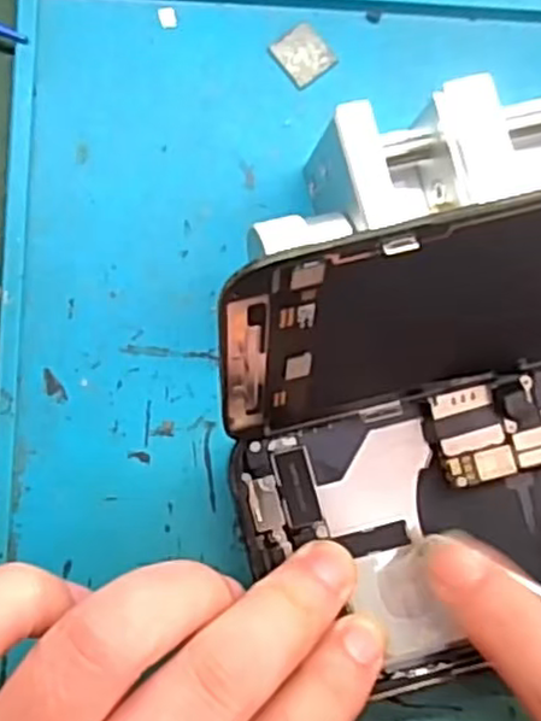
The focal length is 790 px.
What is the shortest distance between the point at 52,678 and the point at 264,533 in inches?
2.80

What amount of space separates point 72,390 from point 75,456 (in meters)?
0.017

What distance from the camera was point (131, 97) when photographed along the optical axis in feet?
0.690

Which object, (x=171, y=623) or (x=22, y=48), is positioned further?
(x=22, y=48)

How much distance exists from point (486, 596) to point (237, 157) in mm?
125

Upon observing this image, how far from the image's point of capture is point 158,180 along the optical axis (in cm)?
20.9

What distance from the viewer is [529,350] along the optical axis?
8.11 inches

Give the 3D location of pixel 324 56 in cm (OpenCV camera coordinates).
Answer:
(1.4, -8.2, 22.1)

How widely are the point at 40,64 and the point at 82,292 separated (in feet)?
0.205

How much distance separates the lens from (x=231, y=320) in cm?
14.9

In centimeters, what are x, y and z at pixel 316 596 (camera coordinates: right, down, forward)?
(1.0, 5.4, 18.0)

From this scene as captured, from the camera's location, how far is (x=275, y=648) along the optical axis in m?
0.161

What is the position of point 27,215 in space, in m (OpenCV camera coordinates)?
(-0.063, -0.038, 0.199)

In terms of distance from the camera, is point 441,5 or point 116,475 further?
point 441,5

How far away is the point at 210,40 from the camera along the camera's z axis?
21.6cm

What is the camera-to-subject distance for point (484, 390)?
0.686 feet

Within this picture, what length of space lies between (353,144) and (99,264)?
0.069 m

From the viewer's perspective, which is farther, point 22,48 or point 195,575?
point 22,48

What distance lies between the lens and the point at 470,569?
0.185 m

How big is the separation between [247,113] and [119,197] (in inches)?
1.64

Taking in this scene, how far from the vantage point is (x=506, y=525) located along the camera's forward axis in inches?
8.27

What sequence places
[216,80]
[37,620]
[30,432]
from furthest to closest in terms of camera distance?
[216,80], [30,432], [37,620]

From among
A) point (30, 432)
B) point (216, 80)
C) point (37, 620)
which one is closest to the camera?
point (37, 620)
